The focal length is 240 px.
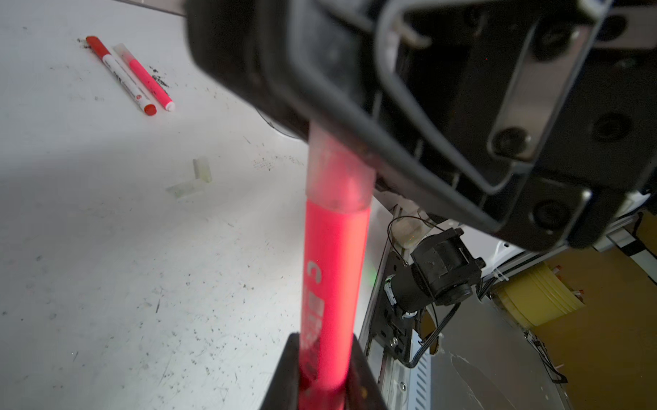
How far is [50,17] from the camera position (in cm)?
33.8

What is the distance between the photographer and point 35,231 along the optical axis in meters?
0.198

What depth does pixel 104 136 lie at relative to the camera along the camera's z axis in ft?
0.932

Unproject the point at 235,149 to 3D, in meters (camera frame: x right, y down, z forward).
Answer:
(-0.161, -0.091, 0.418)

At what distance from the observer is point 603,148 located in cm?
6.7

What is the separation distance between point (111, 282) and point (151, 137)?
195 mm

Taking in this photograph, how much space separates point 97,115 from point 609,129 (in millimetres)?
438

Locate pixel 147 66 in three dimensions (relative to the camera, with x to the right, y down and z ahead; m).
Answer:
(-0.308, -0.220, 0.403)

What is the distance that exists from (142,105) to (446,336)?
61.7 cm

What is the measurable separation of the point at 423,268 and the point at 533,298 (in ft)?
1.461

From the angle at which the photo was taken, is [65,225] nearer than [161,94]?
Yes

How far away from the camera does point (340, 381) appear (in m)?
0.067

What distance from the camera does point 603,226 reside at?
0.065 meters

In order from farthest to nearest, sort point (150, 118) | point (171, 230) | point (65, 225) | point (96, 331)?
1. point (150, 118)
2. point (171, 230)
3. point (65, 225)
4. point (96, 331)

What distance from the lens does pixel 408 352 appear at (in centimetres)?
36.9

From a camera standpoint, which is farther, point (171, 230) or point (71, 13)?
point (71, 13)

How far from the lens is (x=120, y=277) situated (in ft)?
0.711

